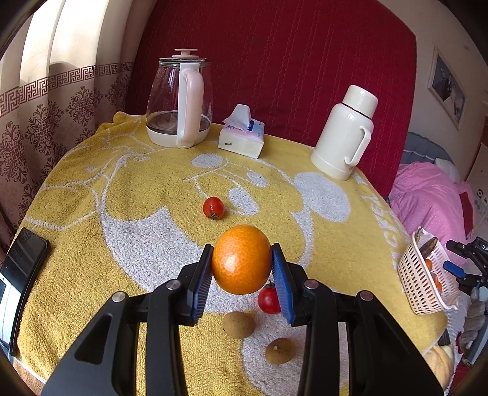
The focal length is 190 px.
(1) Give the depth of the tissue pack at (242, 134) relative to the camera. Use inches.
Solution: Roughly 14.7 inches.
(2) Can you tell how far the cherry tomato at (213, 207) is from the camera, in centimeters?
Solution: 23.4 centimeters.
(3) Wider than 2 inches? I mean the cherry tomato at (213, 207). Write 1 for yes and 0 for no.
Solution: 0
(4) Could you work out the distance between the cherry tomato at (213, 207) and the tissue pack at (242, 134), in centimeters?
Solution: Looks like 20.6 centimeters.
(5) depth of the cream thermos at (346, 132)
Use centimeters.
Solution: Roughly 37.4 centimeters from the viewpoint.
